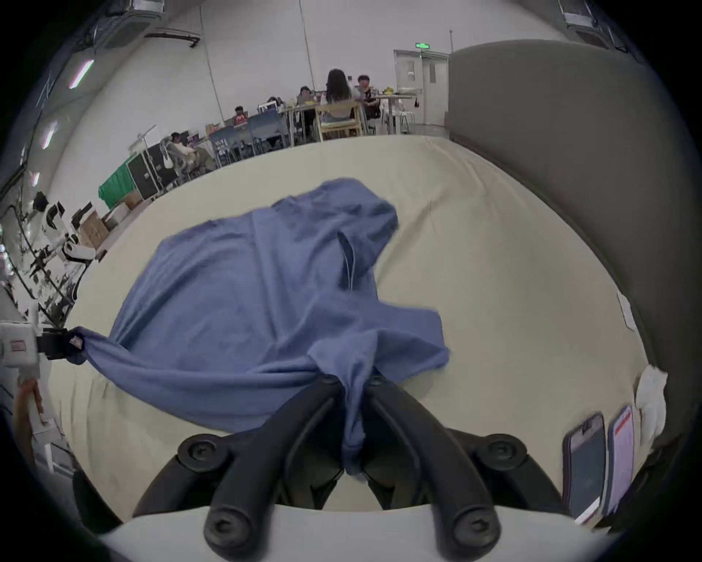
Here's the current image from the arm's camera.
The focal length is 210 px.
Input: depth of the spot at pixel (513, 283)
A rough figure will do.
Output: It's 0.24 m away.
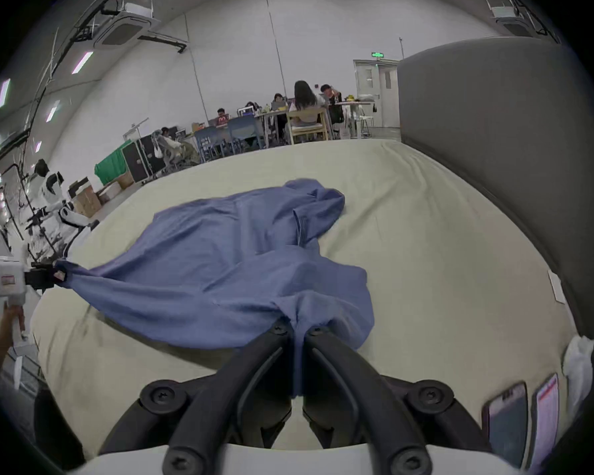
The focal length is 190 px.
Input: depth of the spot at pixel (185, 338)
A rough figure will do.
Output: It's 0.15 m away.
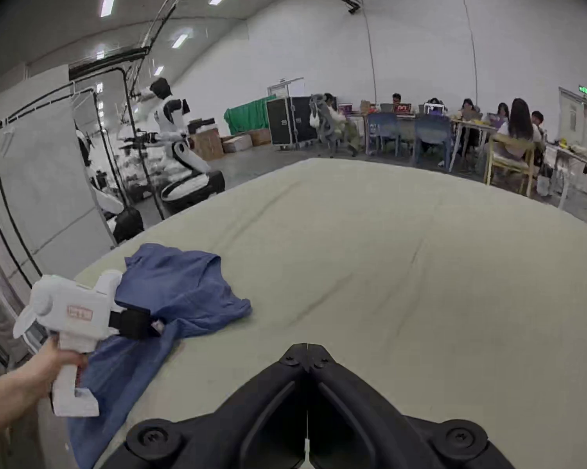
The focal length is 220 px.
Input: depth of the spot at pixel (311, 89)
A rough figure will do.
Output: It's 6.19 m away.
